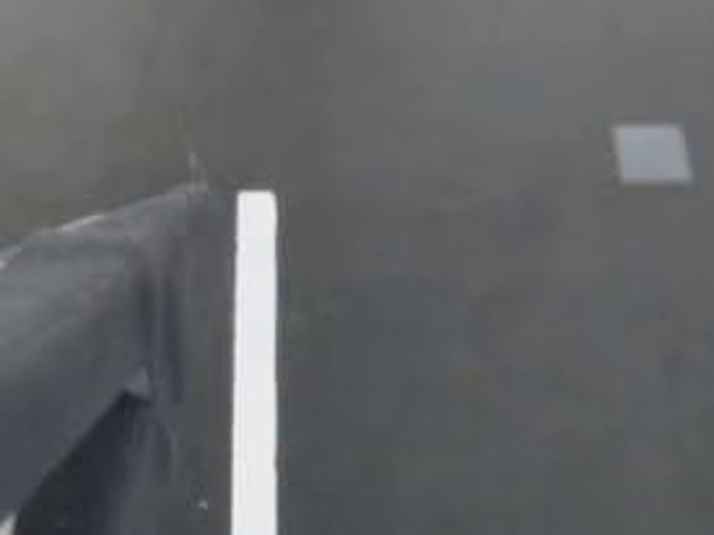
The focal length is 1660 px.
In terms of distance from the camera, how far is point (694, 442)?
15.50 inches

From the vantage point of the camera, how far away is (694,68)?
1.501 feet

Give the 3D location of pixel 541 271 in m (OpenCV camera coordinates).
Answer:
(0.047, 0.001, 0.420)

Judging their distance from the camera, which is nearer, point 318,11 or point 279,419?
point 279,419

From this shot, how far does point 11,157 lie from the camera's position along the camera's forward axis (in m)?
0.438

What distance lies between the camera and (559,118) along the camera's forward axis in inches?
17.60

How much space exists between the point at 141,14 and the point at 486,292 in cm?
13.0

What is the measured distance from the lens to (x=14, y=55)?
1.496 feet

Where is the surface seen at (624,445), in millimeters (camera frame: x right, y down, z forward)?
(63, 42, 393)

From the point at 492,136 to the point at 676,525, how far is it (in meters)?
0.119

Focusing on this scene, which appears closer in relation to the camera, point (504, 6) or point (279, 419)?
point (279, 419)

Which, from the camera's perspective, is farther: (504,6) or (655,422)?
(504,6)

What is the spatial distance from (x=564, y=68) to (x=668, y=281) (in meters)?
0.074

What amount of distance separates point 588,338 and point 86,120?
14.4 cm

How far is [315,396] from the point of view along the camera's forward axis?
1.312ft

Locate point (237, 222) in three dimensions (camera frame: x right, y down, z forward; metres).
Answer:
(-0.030, -0.012, 0.427)

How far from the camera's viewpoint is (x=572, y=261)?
16.61 inches

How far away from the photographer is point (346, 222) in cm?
42.7

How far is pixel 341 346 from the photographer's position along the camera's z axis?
1.337 feet

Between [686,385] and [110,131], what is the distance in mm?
164
